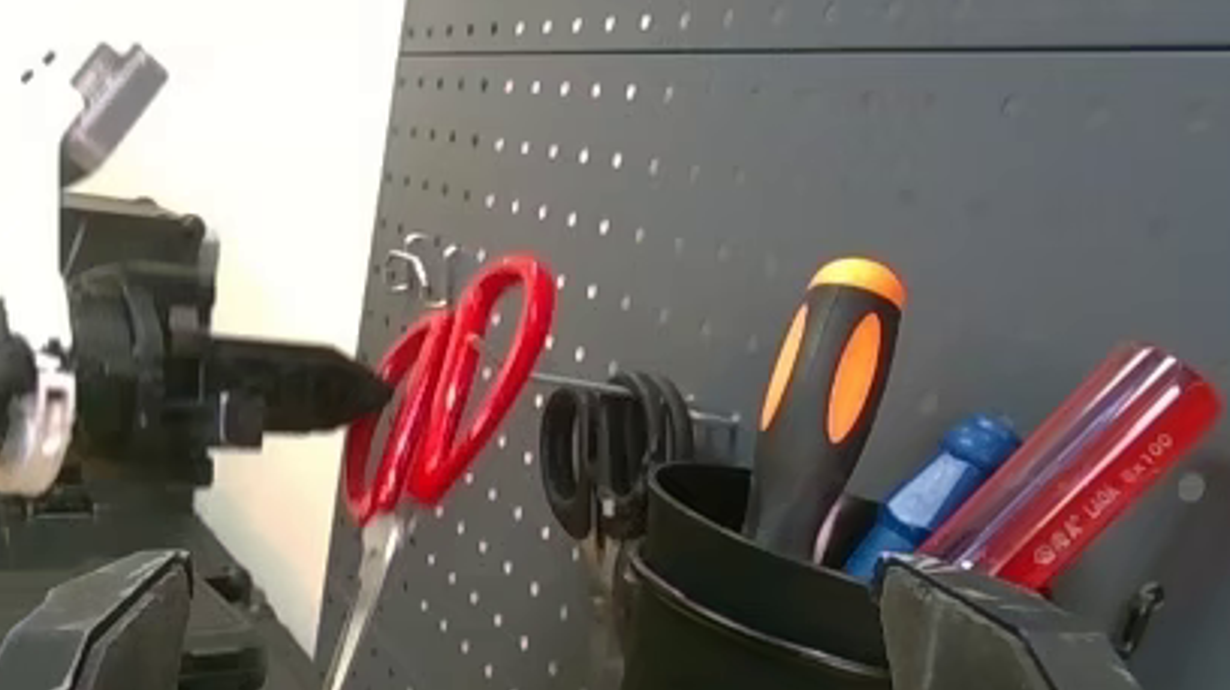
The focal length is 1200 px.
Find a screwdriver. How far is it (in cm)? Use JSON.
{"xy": [833, 360], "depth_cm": 26.7}
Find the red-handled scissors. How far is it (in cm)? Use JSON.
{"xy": [432, 369], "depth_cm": 35.8}
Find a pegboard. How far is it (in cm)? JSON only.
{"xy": [1210, 203], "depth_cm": 24.6}
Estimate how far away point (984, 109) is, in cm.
29.7
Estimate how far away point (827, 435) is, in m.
0.265
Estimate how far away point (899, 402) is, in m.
0.318
